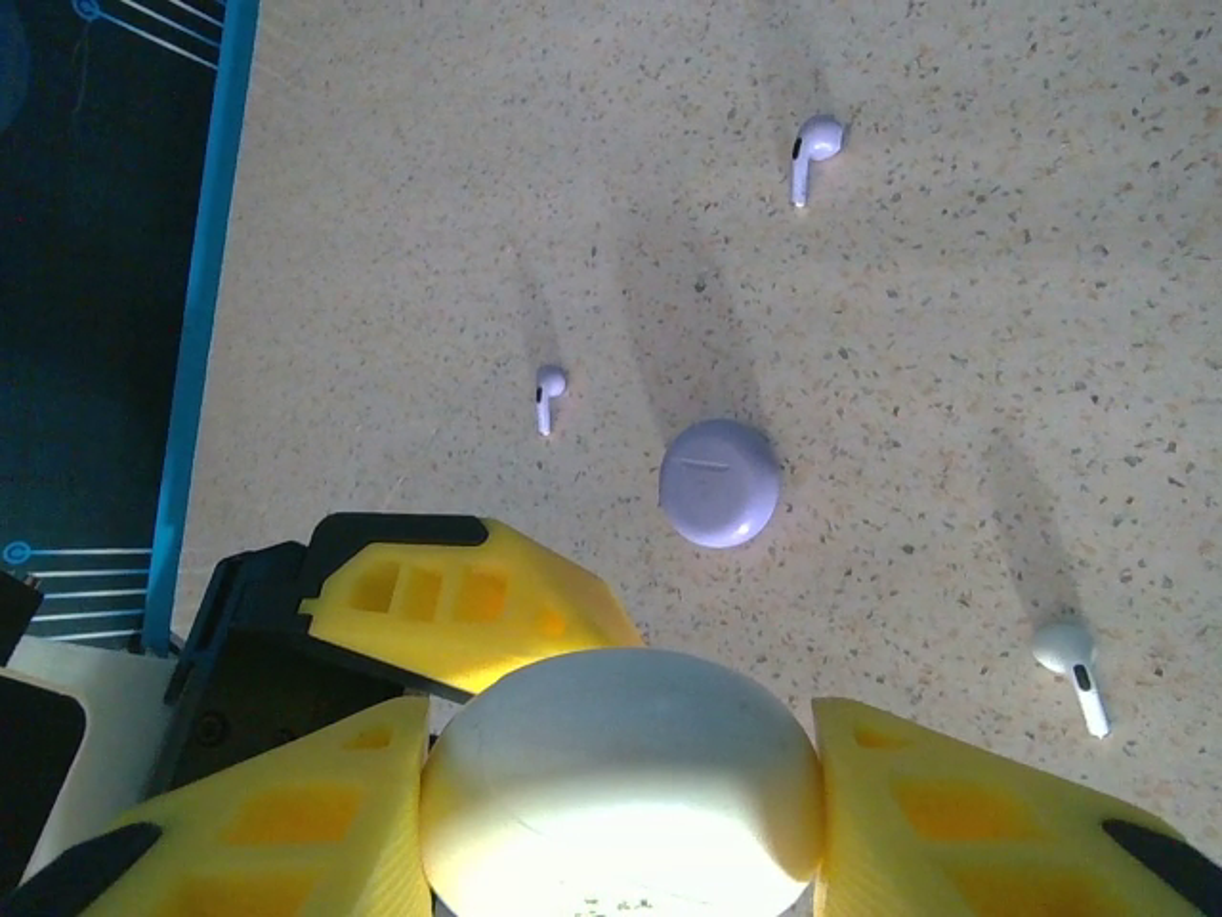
1. Can you confirm whether the charging case at pixel 720,482 is narrower than 8 cm? Answer yes or no.
yes
2. When the earbuds is the comparison point, does the white case at pixel 621,814 sit farther from the camera or closer to it?
closer
3. In comparison with the white case at pixel 621,814, is the earbuds positioned left or right in the photo?
right
4. The white case at pixel 621,814 is staying where it is; to get the charging case at pixel 720,482 there, must it go farther from the camera or closer to it?
closer
